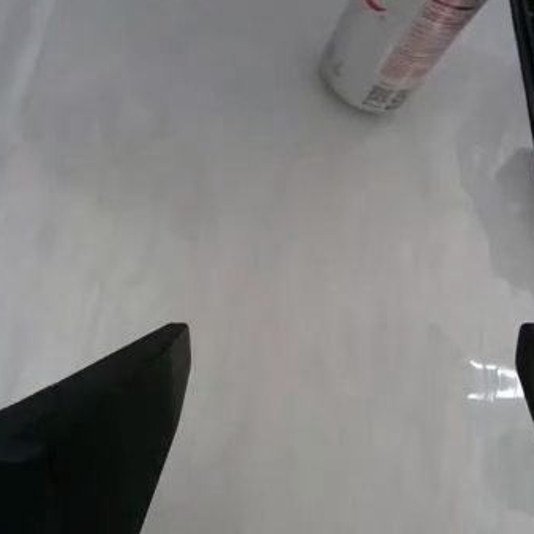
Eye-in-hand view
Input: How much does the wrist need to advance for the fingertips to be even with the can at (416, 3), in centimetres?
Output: 19.4 cm
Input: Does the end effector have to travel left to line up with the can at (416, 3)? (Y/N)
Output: N
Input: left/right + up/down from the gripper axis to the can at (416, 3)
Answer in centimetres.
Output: right by 4.8 cm, then up by 8.7 cm
